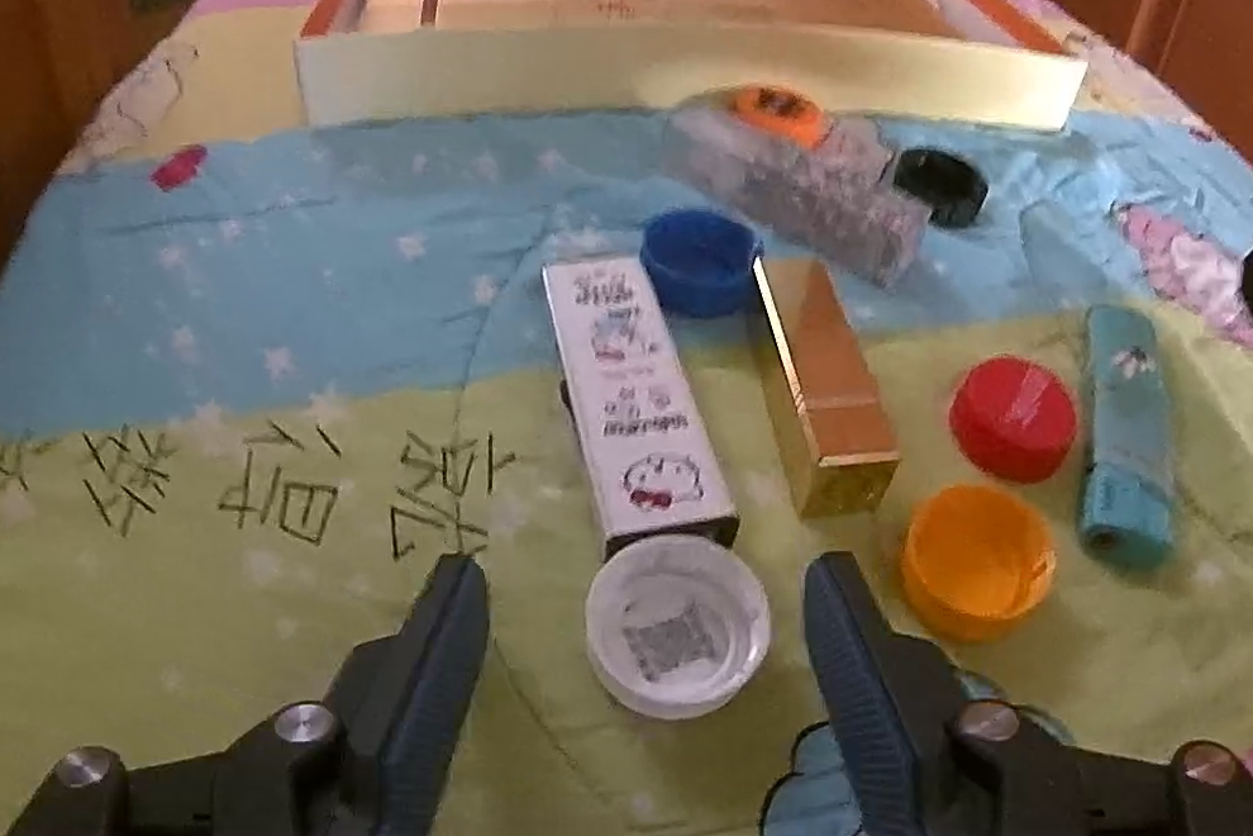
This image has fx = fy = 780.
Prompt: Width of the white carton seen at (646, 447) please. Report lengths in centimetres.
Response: That'd be about 2.4 cm.

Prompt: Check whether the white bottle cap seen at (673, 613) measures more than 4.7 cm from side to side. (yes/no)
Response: No.

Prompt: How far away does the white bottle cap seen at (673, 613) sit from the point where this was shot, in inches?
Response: I'd say 5.2 in.

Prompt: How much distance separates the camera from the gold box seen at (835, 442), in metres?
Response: Close to 0.145 m.

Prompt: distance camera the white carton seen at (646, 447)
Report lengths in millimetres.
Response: The white carton seen at (646, 447) sits about 148 mm away.

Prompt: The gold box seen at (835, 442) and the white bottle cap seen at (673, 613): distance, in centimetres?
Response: approx 4.4 cm

